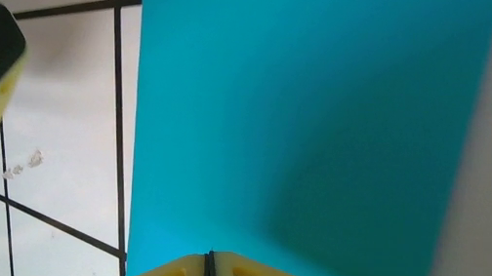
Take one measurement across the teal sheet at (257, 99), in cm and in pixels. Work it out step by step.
Physical size ≈ 9.9 cm
Opposite edges: (138, 91), (469, 115)
Apparent size = √((469 − 138)² + (115 − 91)²) = 332 px
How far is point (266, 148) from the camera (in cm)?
11.1
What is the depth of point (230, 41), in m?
0.114
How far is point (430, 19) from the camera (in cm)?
8.2
